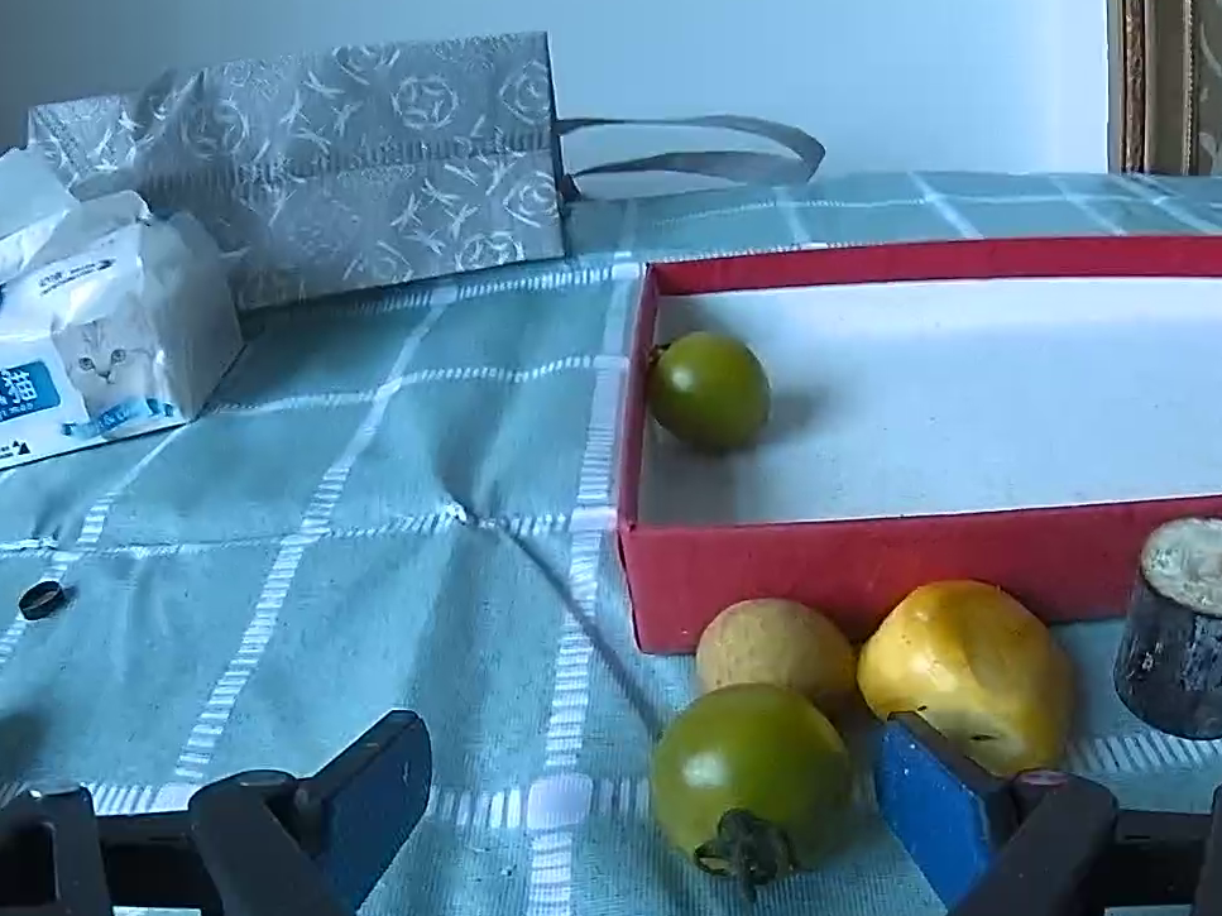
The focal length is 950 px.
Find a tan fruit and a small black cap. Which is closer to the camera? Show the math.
Tan fruit: at (774, 653), depth ~ 17.5 cm
Small black cap: at (43, 599), depth ~ 24.7 cm
Depths: 17.5 < 24.7
Closer to the camera: tan fruit
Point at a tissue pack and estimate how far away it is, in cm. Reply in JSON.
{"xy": [60, 356], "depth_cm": 32.1}
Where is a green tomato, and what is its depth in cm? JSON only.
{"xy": [751, 780], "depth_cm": 14.4}
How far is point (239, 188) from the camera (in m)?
0.43
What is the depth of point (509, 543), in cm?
25.3
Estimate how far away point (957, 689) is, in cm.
16.2
